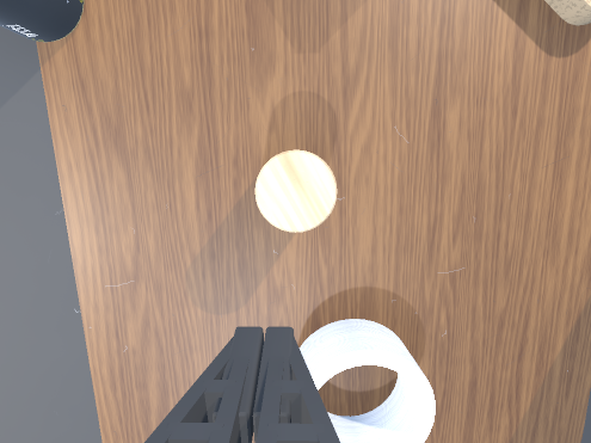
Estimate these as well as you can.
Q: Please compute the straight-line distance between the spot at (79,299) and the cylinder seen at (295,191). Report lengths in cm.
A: Roughly 18.6 cm.
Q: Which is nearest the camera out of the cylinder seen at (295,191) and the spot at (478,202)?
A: The cylinder seen at (295,191).
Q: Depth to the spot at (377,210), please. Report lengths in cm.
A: Roughly 27.2 cm.
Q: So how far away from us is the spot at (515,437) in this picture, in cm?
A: Roughly 31.2 cm.
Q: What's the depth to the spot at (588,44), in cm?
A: Roughly 26.0 cm.
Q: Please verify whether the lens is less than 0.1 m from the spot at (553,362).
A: No.
